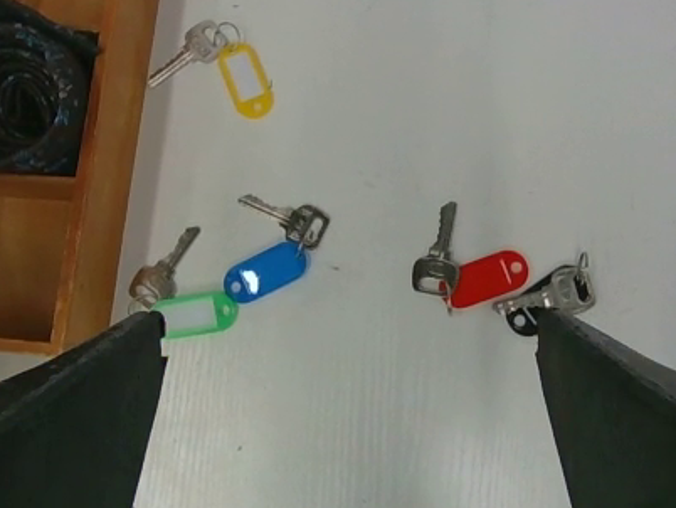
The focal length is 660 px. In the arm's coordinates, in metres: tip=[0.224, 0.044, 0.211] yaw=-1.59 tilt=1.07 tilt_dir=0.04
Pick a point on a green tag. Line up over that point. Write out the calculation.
Green tag: at (207, 313)
Going straight down, the gripper lands at: (390, 347)
Gap right in the image ≈ -0.099 m
Gap up in the image ≈ 0.018 m
Image right, in the arm's axes = (cos(yaw), sin(yaw)) = (cos(-1.59), sin(-1.59)) = (-0.019, -1.000)
Image up, in the arm's axes = (-sin(yaw), cos(yaw)) = (1.000, -0.019)
Move = gap right * image right + gap up * image up = -0.099 * (-0.019, -1.000) + 0.018 * (1.000, -0.019) = (0.020, 0.099) m
Target = tip + move = (0.224, 0.044) + (0.020, 0.099) = (0.244, 0.143) m
Length of the move = sqrt(0.020^2 + 0.099^2) = 0.101 m
Already lined up (within 0.02 m)? 0.101 >= 0.02, so no
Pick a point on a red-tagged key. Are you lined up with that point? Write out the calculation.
Red-tagged key: at (495, 276)
Going straight down, the gripper lands at: (390, 347)
Gap right in the image ≈ 0.055 m
Gap up in the image ≈ 0.037 m
Image right, in the arm's axes = (cos(yaw), sin(yaw)) = (cos(-1.59), sin(-1.59)) = (-0.019, -1.000)
Image up, in the arm's axes = (-sin(yaw), cos(yaw)) = (1.000, -0.019)
Move = gap right * image right + gap up * image up = 0.055 * (-0.019, -1.000) + 0.037 * (1.000, -0.019) = (0.036, -0.056) m
Target = tip + move = (0.224, 0.044) + (0.036, -0.056) = (0.260, -0.012) m
Length of the move = sqrt(0.036^2 + (-0.056)^2) = 0.067 m
Lined up (within 0.02 m)? 0.067 >= 0.02, so no
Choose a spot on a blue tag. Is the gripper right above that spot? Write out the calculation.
Blue tag: at (281, 264)
Going straight down, the gripper lands at: (390, 347)
Gap right in the image ≈ -0.059 m
Gap up in the image ≈ 0.044 m
Image right, in the arm's axes = (cos(yaw), sin(yaw)) = (cos(-1.59), sin(-1.59)) = (-0.019, -1.000)
Image up, in the arm's axes = (-sin(yaw), cos(yaw)) = (1.000, -0.019)
Move = gap right * image right + gap up * image up = -0.059 * (-0.019, -1.000) + 0.044 * (1.000, -0.019) = (0.045, 0.058) m
Target = tip + move = (0.224, 0.044) + (0.045, 0.058) = (0.269, 0.102) m
Length of the move = sqrt(0.045^2 + 0.058^2) = 0.073 m
Lined up (within 0.02 m)? 0.073 >= 0.02, so no
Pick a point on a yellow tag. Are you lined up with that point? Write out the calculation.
Yellow tag: at (241, 66)
Going straight down, the gripper lands at: (390, 347)
Gap right in the image ≈ -0.086 m
Gap up in the image ≈ 0.161 m
Image right, in the arm's axes = (cos(yaw), sin(yaw)) = (cos(-1.59), sin(-1.59)) = (-0.019, -1.000)
Image up, in the arm's axes = (-sin(yaw), cos(yaw)) = (1.000, -0.019)
Move = gap right * image right + gap up * image up = -0.086 * (-0.019, -1.000) + 0.161 * (1.000, -0.019) = (0.163, 0.083) m
Target = tip + move = (0.224, 0.044) + (0.163, 0.083) = (0.387, 0.127) m
Length of the move = sqrt(0.163^2 + 0.083^2) = 0.183 m
Lined up (within 0.02 m)? 0.183 >= 0.02, so no
